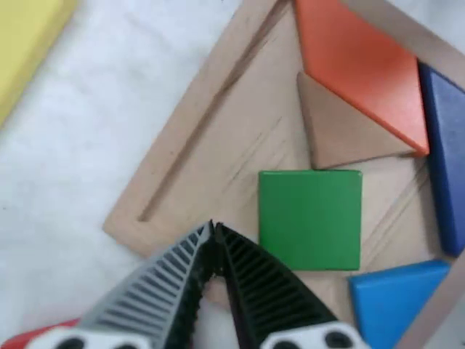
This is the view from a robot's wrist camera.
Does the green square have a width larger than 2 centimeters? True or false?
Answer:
True
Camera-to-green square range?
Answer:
11.5 centimeters
